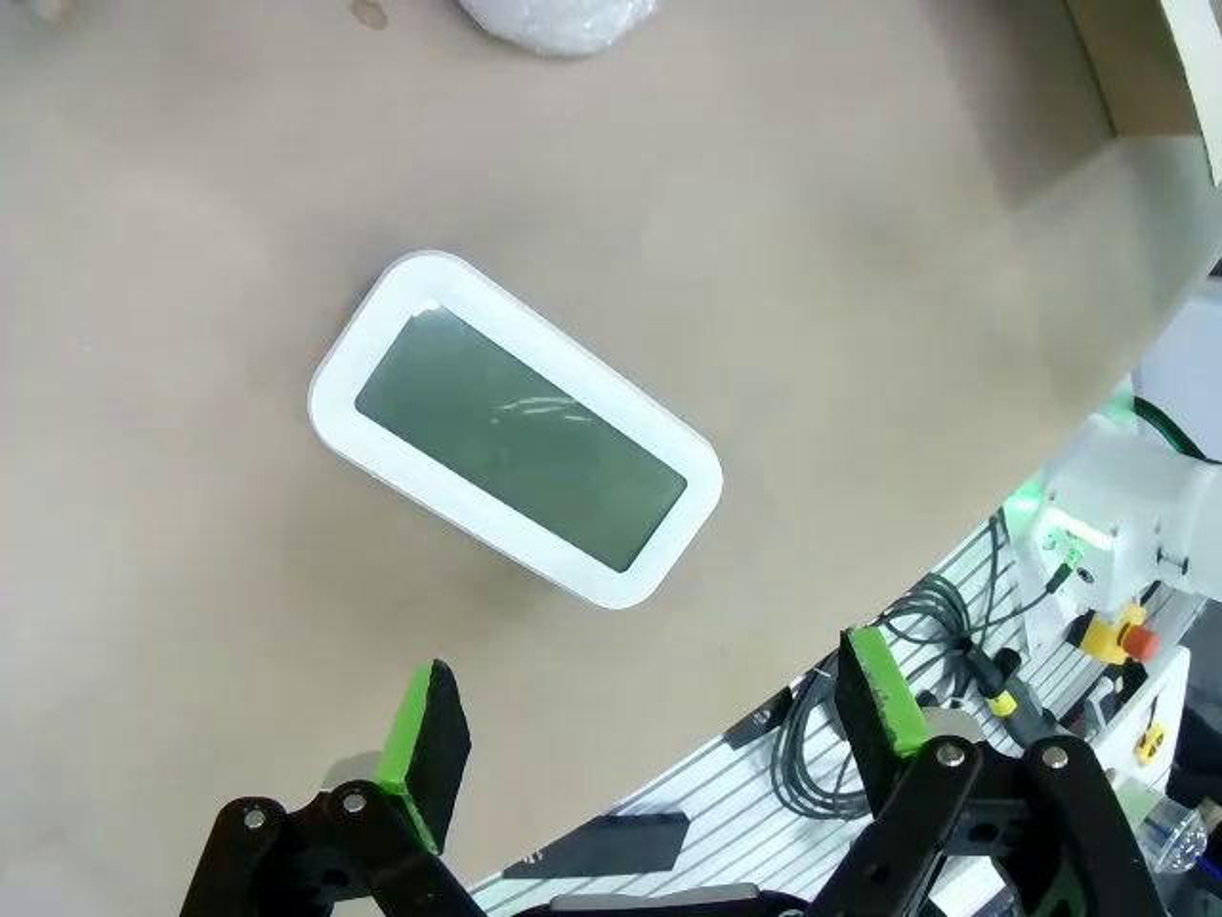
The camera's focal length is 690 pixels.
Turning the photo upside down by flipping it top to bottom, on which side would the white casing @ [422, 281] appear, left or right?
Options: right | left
left
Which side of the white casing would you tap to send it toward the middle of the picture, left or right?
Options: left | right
left
